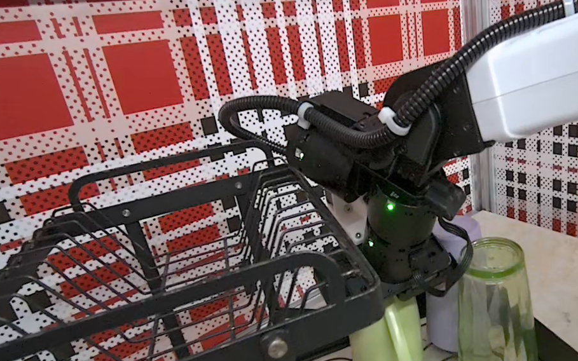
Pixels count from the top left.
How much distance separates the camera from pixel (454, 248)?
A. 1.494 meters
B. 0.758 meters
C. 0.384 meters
C. 0.384 meters
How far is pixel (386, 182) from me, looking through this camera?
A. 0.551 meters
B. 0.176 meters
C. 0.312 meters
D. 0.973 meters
C. 0.312 meters
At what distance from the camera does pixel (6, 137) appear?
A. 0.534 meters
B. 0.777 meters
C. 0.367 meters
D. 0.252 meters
A. 0.534 meters
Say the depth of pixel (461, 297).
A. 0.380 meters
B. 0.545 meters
A. 0.380 meters
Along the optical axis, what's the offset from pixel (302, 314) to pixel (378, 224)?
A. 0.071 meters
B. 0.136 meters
B. 0.136 meters
